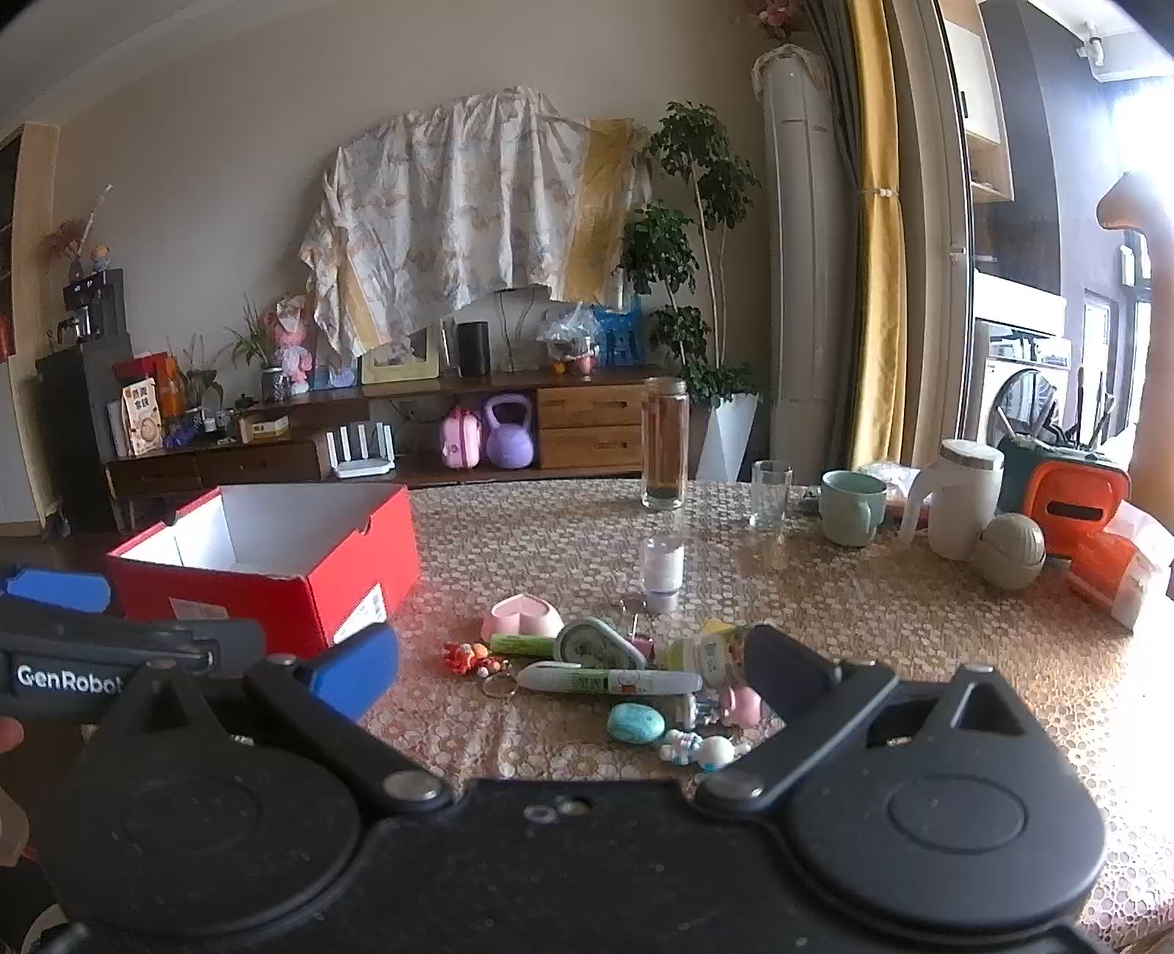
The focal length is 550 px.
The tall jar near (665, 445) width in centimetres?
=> 6.0 centimetres
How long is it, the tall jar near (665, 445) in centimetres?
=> 18.1 centimetres
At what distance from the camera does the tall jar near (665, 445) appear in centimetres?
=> 72.0 centimetres
